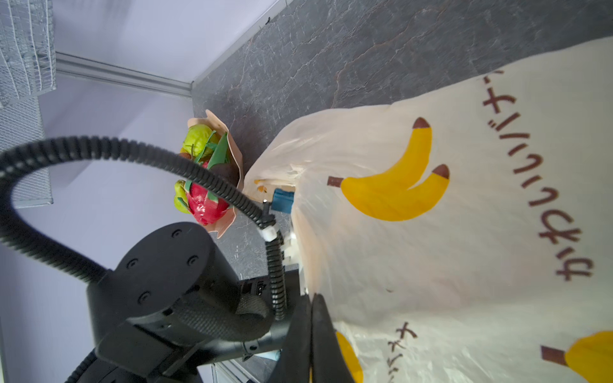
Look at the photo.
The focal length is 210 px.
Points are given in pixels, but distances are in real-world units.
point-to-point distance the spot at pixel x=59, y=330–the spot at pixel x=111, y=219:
22.3 cm
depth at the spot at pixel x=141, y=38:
44.4 cm
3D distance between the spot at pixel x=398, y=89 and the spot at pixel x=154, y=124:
64.6 cm
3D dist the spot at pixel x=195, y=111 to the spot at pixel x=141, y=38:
18.9 cm
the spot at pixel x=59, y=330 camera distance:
45.1 cm
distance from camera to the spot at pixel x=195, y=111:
60.8 cm
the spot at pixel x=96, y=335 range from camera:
10.8 cm
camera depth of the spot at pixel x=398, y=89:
25.0 cm
